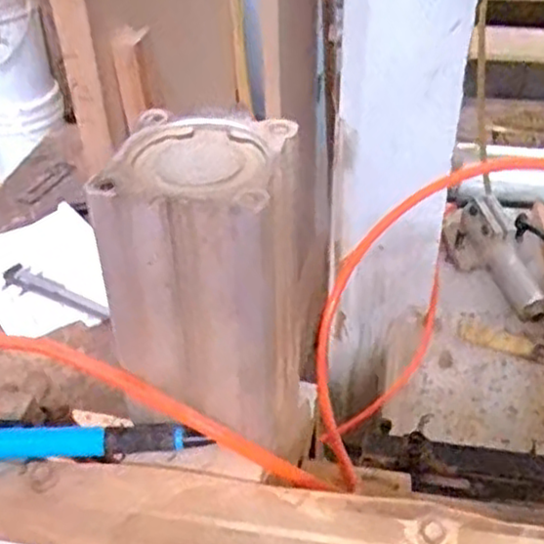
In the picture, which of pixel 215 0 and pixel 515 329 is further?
pixel 515 329

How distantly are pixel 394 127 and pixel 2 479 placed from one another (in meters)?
0.58

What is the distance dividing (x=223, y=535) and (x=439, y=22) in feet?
1.87

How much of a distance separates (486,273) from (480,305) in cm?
4.1

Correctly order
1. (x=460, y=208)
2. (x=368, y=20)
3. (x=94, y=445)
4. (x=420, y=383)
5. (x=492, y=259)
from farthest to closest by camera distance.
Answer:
(x=460, y=208) > (x=492, y=259) > (x=420, y=383) > (x=368, y=20) > (x=94, y=445)

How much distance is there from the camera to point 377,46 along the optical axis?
0.75m

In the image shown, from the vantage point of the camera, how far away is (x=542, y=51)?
2.51 meters

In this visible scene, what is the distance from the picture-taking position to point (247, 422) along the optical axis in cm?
31.9

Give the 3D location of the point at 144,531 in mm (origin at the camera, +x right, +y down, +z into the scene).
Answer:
(-49, 100, 286)

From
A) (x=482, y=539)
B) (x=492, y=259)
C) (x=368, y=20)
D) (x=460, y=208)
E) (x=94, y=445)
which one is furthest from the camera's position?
(x=460, y=208)

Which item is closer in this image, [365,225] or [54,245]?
[365,225]

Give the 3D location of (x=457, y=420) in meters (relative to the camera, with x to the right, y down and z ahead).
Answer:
(0.196, 0.157, 0.775)

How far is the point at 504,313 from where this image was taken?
0.90 m

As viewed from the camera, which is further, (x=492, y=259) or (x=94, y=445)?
(x=492, y=259)

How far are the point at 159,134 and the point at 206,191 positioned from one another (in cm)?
5.0

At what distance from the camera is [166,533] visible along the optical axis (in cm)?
28.5

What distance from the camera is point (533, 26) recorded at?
2424mm

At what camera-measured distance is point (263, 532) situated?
0.28 m

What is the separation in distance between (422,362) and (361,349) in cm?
13.3

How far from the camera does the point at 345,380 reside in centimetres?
100.6

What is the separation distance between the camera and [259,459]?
312mm

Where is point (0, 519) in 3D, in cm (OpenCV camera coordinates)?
(-10.7, 9.7, 29.3)

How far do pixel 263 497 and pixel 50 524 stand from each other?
8.3cm
